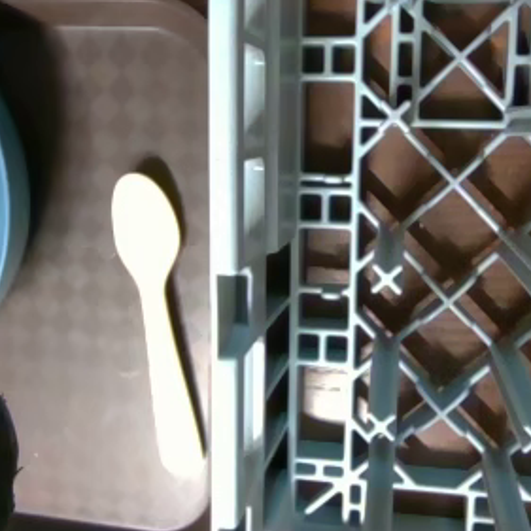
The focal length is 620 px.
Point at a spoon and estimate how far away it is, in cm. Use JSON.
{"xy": [144, 214], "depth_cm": 30.0}
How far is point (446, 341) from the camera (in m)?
0.297
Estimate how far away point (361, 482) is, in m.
0.298
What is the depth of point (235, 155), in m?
0.201
